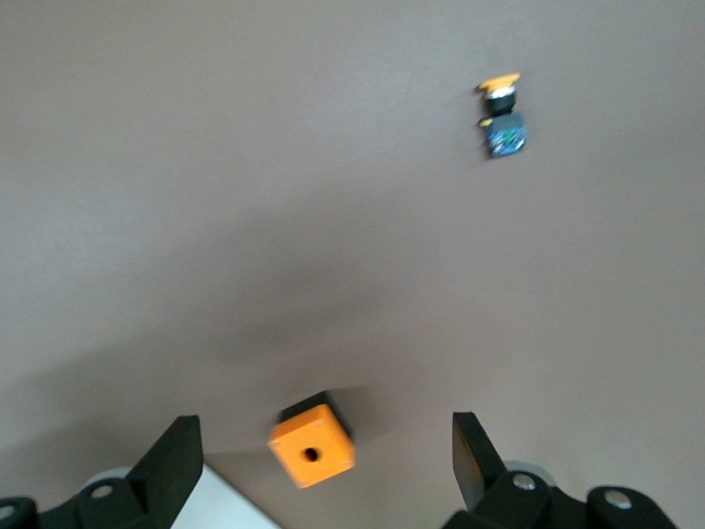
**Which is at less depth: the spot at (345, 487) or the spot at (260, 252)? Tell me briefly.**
That would be the spot at (260, 252).

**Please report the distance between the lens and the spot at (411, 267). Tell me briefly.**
51.0 cm.

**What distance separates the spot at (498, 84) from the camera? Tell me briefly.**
It's roughly 42.7 cm from the lens.

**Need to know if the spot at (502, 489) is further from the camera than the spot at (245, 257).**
no

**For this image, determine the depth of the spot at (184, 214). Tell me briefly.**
It's roughly 49.9 cm from the lens.

